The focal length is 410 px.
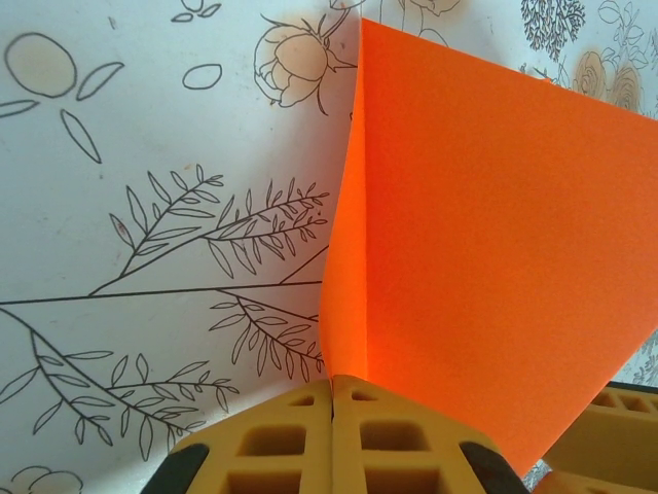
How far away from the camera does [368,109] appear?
95 millimetres

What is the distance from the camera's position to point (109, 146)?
0.071 meters

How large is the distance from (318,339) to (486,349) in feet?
0.140

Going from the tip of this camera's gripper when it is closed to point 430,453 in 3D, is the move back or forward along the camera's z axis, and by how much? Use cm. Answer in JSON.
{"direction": "back", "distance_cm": 3.3}

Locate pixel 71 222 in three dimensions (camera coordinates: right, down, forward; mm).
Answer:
(-44, -4, 70)

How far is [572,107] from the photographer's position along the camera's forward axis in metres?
0.085

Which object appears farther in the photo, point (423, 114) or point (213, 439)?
point (423, 114)

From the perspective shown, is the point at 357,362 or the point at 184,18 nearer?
the point at 184,18

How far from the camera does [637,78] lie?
0.196 metres

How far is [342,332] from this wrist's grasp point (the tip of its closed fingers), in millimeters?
17

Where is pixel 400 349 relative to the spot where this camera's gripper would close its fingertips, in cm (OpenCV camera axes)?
(1.8, -0.8, 1.2)

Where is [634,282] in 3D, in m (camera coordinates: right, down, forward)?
(0.066, 0.007, 0.085)

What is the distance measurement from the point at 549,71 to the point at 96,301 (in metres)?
0.164

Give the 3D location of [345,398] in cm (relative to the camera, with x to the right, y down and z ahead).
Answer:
(0.4, 3.0, 7.9)

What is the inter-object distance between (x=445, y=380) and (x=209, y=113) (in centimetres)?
8.5

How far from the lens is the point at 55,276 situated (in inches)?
2.76

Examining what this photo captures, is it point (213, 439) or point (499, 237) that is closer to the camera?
point (213, 439)

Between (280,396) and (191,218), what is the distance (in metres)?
0.040

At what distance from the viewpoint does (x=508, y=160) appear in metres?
0.089

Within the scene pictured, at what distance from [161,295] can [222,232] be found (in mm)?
18

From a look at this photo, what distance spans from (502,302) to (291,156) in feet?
0.197

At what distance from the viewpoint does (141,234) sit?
0.253 feet

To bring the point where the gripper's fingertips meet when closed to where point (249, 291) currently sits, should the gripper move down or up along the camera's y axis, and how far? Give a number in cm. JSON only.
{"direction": "up", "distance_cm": 2.5}

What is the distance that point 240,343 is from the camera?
95mm

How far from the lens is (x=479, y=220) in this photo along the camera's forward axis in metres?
0.093
